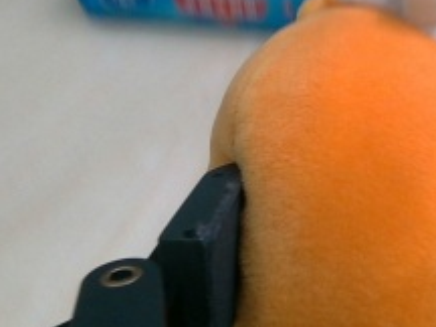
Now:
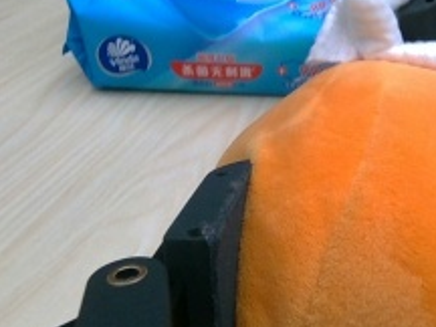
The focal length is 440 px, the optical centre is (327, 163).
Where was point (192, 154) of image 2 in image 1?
[195, 88]
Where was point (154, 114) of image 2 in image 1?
[153, 46]
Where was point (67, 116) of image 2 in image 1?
[60, 43]
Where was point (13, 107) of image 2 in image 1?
[0, 32]
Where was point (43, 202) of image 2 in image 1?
[40, 129]
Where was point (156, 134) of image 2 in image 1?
[156, 66]
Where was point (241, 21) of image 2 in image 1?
out of view
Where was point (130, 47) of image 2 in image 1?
out of view
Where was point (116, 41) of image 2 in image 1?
out of view
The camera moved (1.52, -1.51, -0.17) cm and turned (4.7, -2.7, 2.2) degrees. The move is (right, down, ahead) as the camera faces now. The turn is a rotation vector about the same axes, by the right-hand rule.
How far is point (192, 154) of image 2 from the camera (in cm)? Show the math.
Match in image 1: (195, 88)
Lens distortion: small
With the camera's turn undone = (195, 88) rotated by (-4.7, 2.7, -2.2) degrees = (216, 130)
Parallax in x = 216 - 192 = 24 px
Pixels from centre = 216 - 327 = -111 px
Depth = (focal length * move right - pixels from centre * move ahead) / parallax = (440 * 1.52 - (-111) * (-0.17)) / 24 = (668.8 - 18.87) / 24 = 649.93 / 24 = 27.1 cm
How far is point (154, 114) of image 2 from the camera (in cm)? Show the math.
Match in image 1: (153, 46)
Lens distortion: small
With the camera's turn undone = (153, 46) rotated by (-4.7, 2.7, -2.2) degrees = (176, 92)
Parallax in x = 176 - 154 = 22 px
Pixels from centre = 176 - 327 = -151 px
Depth = (focal length * move right - pixels from centre * move ahead) / parallax = (440 * 1.52 - (-151) * (-0.17)) / 22 = (668.8 - 25.67) / 22 = 643.13 / 22 = 29.2 cm
